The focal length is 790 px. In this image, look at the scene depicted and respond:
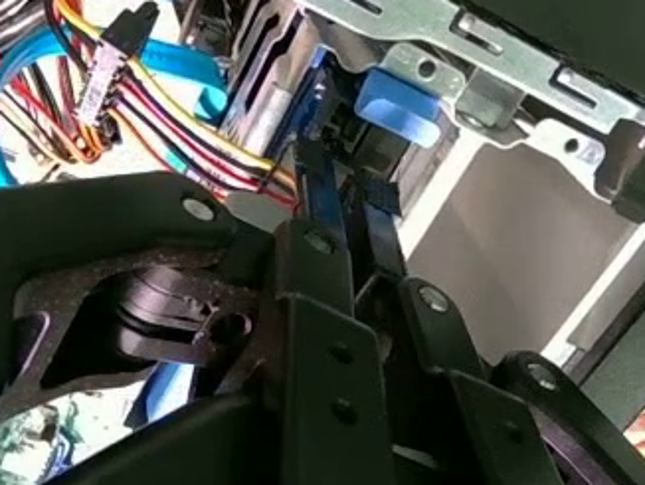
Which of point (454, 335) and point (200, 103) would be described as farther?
point (200, 103)

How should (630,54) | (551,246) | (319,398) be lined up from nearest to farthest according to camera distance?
(319,398) → (630,54) → (551,246)

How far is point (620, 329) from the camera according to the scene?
173 mm

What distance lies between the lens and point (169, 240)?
10.1cm

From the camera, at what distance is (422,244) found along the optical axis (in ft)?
1.036

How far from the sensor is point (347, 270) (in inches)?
4.61

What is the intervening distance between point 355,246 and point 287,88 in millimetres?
45

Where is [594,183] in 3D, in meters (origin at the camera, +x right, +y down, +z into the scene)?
(0.058, -0.013, 0.171)

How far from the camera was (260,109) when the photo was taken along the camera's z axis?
6.83 inches

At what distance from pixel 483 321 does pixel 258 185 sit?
114mm

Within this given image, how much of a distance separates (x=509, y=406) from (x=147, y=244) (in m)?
0.050

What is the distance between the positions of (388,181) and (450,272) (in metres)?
0.127

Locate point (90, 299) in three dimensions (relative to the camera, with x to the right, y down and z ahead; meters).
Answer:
(-0.032, 0.008, 0.105)

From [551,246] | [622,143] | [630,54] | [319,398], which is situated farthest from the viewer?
[551,246]

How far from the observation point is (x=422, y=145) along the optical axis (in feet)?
0.523

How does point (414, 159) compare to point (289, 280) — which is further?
point (414, 159)

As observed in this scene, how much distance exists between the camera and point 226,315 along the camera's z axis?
113 mm

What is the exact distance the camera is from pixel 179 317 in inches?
4.30

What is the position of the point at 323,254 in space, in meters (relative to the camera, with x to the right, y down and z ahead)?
(0.000, 0.002, 0.118)

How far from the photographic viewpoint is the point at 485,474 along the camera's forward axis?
86 mm

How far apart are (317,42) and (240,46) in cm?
8.6

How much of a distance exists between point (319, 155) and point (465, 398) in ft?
0.241
